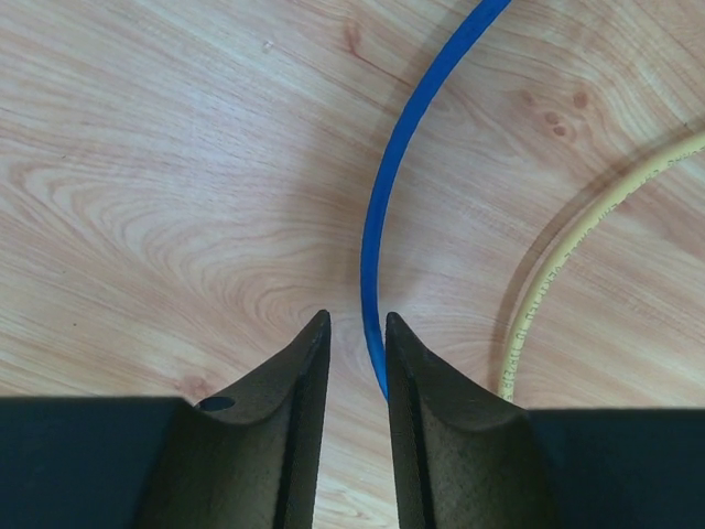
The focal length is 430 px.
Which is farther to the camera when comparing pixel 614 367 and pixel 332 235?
pixel 614 367

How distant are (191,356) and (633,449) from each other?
6.27 inches

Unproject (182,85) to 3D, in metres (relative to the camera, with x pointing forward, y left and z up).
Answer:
(0.132, 0.055, 0.056)

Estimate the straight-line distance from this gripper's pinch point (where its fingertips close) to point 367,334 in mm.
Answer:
17

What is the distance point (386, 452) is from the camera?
0.19 m

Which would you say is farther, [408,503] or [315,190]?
[315,190]

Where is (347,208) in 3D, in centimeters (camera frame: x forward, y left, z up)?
(14.9, 0.4, 2.0)

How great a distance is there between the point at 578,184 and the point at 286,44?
0.11 m

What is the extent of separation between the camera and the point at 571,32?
135mm

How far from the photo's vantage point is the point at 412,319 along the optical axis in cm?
16.6

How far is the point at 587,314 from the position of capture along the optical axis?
172 millimetres

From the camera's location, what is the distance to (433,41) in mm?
133

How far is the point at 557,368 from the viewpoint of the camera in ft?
0.59

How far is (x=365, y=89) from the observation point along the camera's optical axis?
13.6 centimetres

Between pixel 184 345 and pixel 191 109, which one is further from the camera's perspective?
pixel 184 345

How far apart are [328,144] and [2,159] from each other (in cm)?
10.4

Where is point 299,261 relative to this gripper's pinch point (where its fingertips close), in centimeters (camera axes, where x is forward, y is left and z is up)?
(0.6, 2.1, 2.3)

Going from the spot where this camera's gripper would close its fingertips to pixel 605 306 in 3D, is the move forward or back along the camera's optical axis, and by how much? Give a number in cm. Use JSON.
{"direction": "forward", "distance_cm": 2.2}

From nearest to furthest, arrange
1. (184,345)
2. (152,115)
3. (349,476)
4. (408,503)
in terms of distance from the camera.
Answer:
1. (408,503)
2. (152,115)
3. (184,345)
4. (349,476)

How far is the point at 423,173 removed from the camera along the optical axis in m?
0.15

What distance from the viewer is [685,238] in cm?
16.4

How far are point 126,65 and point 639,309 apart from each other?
0.20 m

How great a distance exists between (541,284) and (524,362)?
1.41 inches

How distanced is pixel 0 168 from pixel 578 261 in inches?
7.98

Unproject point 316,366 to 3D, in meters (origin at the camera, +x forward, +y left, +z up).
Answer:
(0.101, 0.010, -0.023)

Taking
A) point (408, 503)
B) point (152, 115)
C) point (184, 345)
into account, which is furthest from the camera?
point (184, 345)

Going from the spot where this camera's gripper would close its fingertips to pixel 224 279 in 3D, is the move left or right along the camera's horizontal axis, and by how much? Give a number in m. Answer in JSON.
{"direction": "left", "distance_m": 0.048}
